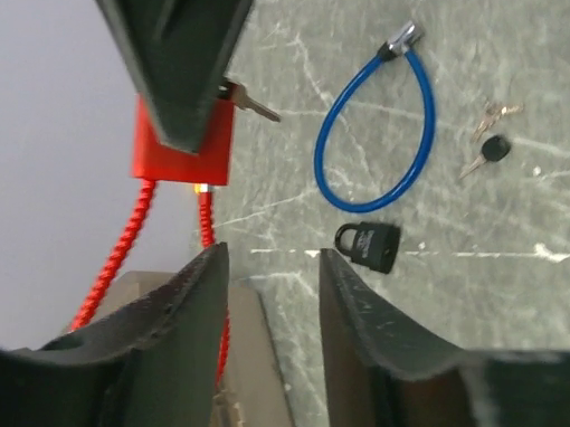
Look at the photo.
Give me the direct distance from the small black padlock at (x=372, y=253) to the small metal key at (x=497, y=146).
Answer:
178 mm
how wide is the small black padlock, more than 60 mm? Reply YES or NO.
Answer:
NO
